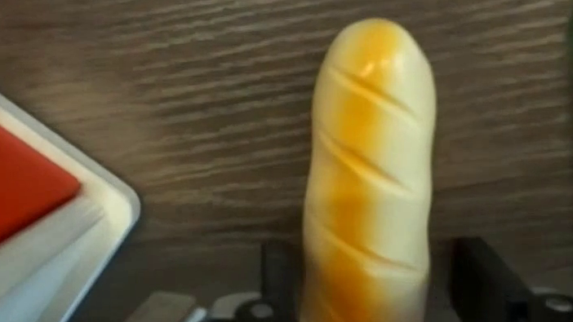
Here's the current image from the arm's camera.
> What is the depth value of pixel x=157, y=28? Reply in plain English.
That's 170 mm.
> What's the distance to pixel x=385, y=30 from the camera position? Reply in plain English.
Its depth is about 146 mm.
> Camera-to-pixel x=280, y=301 range? Reply in plain English.
Around 127 mm.
> Distance of pixel x=299, y=24 from the lens? Reply in plain English.
The camera is 166 mm from pixel x=299, y=24.
> is pixel x=77, y=177 closer than 300 mm to the camera
yes
